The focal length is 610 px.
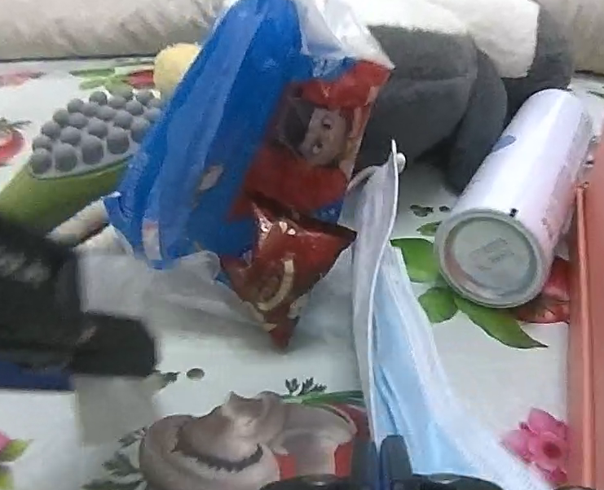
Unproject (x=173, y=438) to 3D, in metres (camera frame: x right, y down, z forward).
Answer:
(-0.053, 0.077, 0.232)

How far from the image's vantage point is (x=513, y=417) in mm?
240

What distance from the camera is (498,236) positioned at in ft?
0.92

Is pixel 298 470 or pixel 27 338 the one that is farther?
pixel 298 470

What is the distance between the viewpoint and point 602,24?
21.69 inches

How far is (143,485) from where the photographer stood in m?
0.21

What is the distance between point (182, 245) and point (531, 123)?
0.23 metres

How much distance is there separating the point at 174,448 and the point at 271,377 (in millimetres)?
55

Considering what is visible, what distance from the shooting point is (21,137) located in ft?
1.43

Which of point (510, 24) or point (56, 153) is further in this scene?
point (510, 24)

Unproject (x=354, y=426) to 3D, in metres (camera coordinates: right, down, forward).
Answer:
(0.021, 0.074, 0.239)

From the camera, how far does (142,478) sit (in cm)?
21.7

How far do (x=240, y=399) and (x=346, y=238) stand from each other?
8.2 centimetres

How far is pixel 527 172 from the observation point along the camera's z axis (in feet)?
0.99

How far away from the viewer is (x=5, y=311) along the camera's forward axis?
3.79 inches

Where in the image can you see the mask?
(411, 358)

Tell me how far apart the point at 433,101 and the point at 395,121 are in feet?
0.09

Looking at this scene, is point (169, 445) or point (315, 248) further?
point (315, 248)
